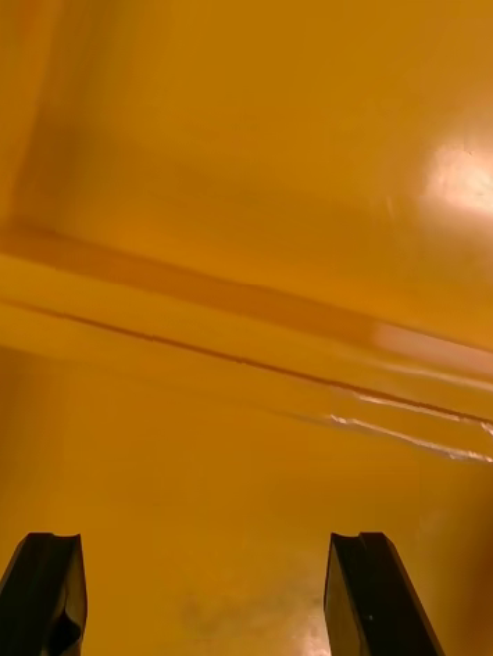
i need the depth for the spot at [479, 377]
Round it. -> 21 cm.
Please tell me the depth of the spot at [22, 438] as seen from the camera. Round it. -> 26 cm.
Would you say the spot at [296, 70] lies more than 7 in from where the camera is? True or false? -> True.
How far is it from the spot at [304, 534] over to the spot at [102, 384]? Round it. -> 13 cm.
